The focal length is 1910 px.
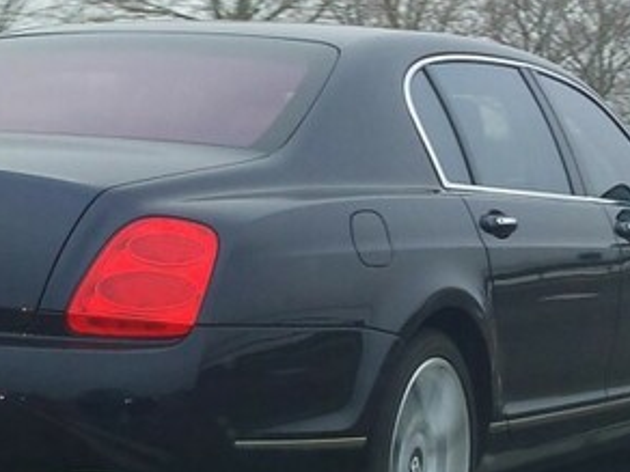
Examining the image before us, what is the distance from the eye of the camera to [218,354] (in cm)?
443

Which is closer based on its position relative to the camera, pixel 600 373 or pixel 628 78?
pixel 600 373

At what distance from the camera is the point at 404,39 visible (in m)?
5.82

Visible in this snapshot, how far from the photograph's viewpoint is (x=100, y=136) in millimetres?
5094

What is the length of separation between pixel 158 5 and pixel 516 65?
31.5 metres

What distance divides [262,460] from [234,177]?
71 centimetres

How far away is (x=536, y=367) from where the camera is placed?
5900 mm

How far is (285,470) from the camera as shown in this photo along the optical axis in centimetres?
463

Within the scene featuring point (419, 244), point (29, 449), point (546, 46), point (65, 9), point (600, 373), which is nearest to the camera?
point (29, 449)

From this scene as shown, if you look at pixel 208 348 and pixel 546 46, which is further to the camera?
pixel 546 46

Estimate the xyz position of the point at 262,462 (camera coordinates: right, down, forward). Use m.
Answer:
(-0.13, 0.54, 4.56)

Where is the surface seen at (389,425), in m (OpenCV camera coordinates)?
(0.19, 0.49, 4.95)

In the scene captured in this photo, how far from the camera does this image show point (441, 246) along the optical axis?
532cm

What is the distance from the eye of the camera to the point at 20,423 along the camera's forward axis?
4.29 meters

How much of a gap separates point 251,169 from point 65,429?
2.98ft

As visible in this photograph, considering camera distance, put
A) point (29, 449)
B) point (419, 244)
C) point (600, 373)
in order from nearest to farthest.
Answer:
point (29, 449) < point (419, 244) < point (600, 373)

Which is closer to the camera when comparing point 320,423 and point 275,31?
point 320,423

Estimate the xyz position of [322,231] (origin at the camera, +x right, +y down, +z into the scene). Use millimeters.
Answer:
(19, -11, 4814)

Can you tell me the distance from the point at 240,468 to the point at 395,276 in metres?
0.78

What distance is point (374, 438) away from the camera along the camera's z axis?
488 centimetres

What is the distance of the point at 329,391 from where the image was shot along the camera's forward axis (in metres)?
4.75

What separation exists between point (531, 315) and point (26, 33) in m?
1.82

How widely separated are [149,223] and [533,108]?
2360mm
